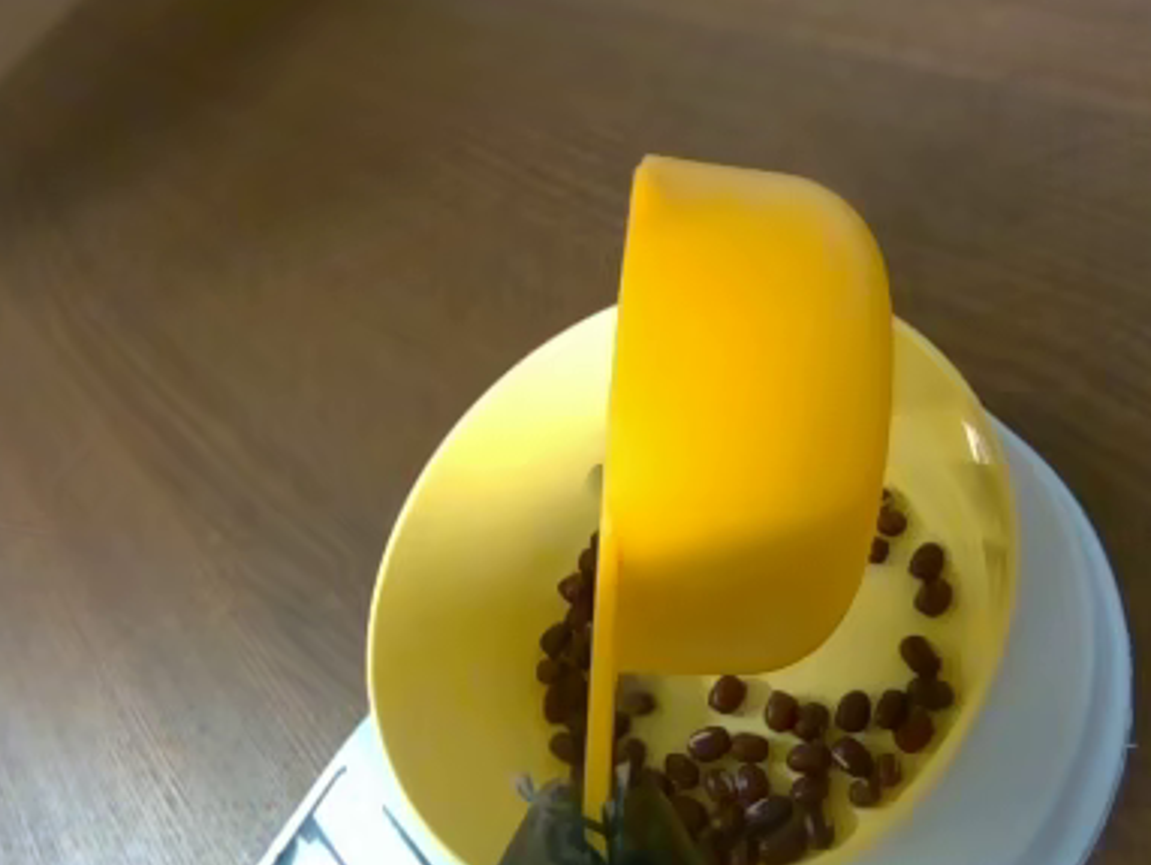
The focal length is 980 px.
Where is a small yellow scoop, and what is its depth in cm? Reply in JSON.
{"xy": [754, 299], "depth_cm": 9.9}
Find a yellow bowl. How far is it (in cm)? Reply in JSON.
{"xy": [498, 510], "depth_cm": 21.3}
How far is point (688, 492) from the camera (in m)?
0.10
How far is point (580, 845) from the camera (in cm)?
7.9
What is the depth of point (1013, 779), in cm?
17.2
